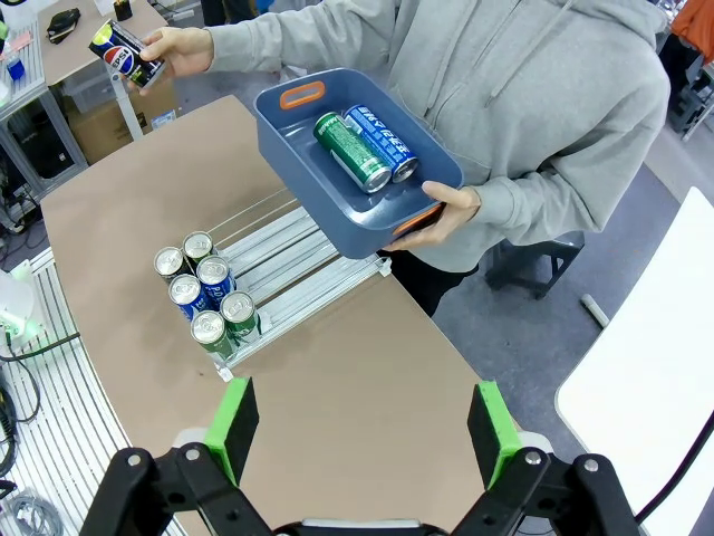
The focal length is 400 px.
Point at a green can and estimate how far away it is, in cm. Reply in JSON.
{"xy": [370, 173], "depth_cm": 54.1}
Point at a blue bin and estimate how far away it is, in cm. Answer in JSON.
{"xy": [324, 198], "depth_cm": 49.3}
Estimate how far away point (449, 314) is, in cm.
175.1
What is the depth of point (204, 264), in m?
0.607
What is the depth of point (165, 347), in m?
0.679
